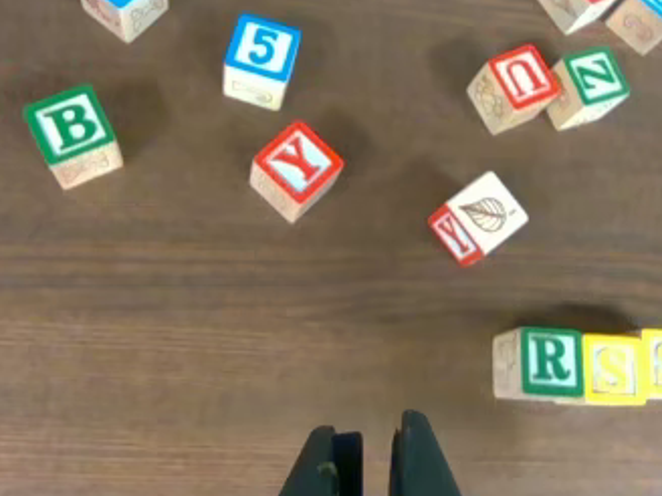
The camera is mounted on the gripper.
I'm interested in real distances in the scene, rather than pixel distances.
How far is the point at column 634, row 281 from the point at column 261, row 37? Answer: 0.229 metres
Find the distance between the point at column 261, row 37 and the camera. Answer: 0.308 metres
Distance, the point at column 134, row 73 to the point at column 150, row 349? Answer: 0.136 metres
